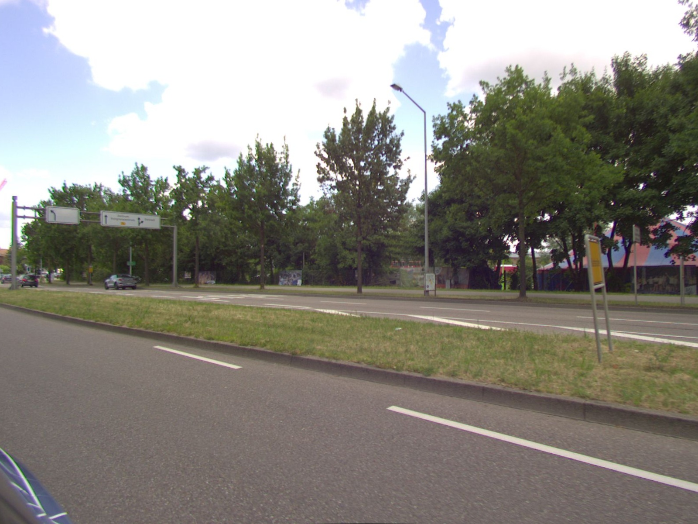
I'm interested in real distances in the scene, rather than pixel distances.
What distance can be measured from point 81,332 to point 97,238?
4808cm

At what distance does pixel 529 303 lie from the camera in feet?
56.0

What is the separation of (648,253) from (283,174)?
2798 cm

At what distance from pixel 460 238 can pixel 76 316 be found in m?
23.4

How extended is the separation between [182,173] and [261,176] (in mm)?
9555

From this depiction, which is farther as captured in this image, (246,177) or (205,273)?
(205,273)

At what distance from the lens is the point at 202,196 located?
37530 mm

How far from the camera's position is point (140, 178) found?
154ft

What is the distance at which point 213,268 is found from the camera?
5575cm

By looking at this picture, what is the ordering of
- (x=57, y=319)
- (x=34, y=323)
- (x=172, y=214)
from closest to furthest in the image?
(x=34, y=323)
(x=57, y=319)
(x=172, y=214)

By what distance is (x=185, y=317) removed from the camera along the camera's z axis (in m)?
10.1

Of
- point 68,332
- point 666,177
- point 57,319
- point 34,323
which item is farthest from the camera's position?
point 666,177

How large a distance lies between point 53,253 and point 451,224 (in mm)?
61709

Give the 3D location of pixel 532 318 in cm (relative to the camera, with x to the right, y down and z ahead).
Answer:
(499, 149, 1163)

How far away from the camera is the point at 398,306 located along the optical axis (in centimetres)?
1615

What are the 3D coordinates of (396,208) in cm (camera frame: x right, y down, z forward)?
(272, -294, 2456)

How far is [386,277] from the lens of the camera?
45.4 metres

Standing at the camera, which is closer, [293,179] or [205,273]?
[293,179]

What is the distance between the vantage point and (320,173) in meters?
26.4

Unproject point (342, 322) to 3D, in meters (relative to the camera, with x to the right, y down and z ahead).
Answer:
(-0.13, 1.26, 9.43)

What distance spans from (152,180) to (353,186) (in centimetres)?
3032

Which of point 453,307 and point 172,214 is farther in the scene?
point 172,214

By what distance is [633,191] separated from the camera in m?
22.6
